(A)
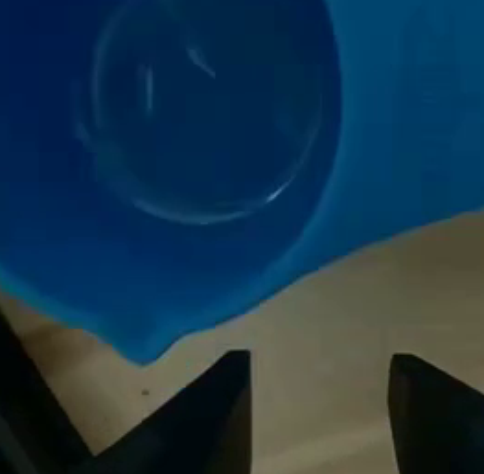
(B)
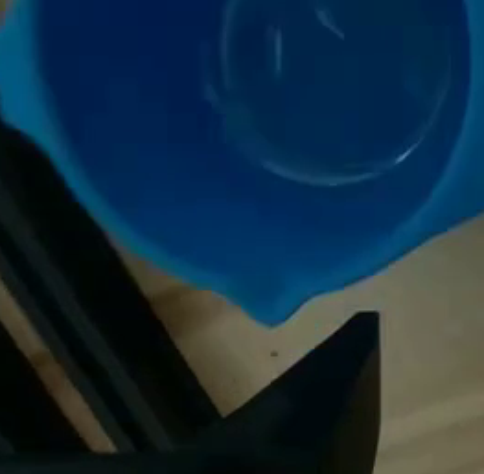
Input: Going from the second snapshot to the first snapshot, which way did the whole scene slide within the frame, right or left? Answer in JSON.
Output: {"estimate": "left"}
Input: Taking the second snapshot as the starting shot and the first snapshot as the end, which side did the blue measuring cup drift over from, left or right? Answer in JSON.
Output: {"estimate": "right"}
